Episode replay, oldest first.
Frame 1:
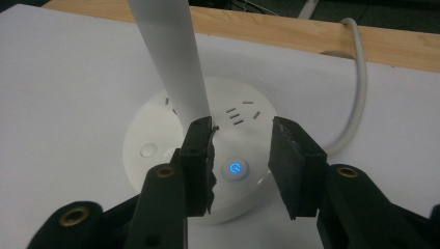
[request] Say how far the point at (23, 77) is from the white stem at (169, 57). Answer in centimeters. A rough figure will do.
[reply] 28
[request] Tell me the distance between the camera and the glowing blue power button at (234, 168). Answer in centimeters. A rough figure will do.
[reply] 14
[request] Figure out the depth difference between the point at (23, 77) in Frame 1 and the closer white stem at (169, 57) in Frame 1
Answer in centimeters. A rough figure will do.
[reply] 17
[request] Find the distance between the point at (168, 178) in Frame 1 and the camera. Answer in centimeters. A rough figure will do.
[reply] 7
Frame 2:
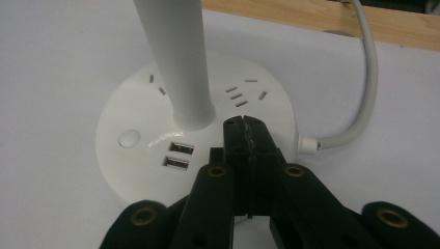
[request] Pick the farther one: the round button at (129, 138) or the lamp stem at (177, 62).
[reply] round button
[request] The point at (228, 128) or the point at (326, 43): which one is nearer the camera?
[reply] point at (228, 128)
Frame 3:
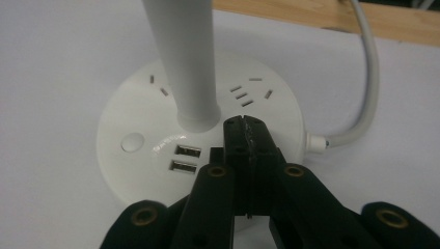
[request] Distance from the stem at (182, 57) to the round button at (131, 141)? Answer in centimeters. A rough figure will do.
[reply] 6
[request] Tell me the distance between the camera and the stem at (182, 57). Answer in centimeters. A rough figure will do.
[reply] 8
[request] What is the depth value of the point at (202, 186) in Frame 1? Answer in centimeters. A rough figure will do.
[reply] 8
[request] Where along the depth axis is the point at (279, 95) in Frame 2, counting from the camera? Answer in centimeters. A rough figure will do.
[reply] 14
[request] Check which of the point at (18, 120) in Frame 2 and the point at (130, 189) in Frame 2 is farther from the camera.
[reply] point at (18, 120) in Frame 2
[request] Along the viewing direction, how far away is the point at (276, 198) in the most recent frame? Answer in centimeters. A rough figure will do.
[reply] 7
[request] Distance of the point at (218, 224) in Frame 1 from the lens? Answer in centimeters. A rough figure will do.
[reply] 15
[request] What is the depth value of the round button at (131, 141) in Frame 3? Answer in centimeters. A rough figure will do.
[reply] 12
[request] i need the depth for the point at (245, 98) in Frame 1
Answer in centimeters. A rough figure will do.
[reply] 18
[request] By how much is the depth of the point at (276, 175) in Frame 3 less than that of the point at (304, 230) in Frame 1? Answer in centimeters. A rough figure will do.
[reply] 7
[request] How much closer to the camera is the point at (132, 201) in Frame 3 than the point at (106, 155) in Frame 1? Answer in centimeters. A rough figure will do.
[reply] 9
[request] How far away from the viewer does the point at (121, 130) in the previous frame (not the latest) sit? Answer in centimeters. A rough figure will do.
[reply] 13
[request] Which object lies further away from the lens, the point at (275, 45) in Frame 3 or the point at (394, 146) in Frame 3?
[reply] point at (275, 45) in Frame 3
